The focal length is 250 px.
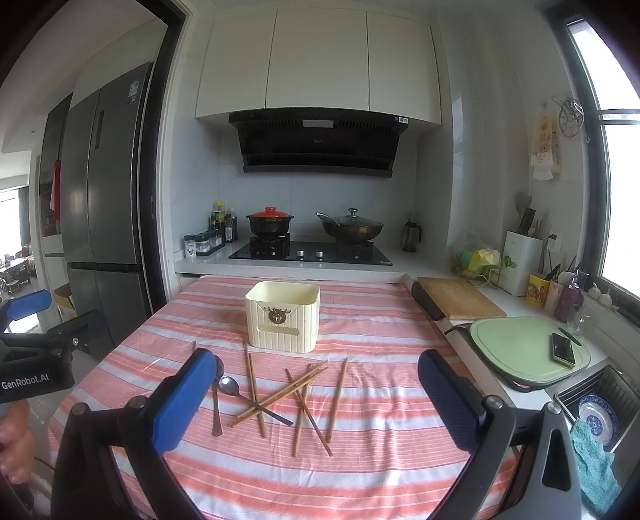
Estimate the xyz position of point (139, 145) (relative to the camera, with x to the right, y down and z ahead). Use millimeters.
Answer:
(-796, -592, 774)

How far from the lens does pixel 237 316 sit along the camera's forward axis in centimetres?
70.2

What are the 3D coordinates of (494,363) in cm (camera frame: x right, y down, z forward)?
(36.3, 17.7, 37.9)

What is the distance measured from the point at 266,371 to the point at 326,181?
1.250 meters

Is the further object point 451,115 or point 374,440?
point 451,115

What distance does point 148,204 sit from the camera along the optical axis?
2.812 ft

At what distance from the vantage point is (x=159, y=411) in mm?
64

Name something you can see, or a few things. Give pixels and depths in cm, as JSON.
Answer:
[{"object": "striped bench", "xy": [380, 459], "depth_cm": 28.4}, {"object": "cream holder", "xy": [283, 315], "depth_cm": 52.6}]

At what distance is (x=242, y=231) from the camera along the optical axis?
1551 mm

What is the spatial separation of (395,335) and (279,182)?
3.925 ft

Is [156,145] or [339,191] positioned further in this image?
[339,191]

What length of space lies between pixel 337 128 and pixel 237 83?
59.3 cm

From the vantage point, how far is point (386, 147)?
3.935ft

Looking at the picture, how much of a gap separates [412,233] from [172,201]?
1302mm

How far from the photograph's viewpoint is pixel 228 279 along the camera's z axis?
98.8 cm

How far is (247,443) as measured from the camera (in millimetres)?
307

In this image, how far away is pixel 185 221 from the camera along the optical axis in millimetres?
1092
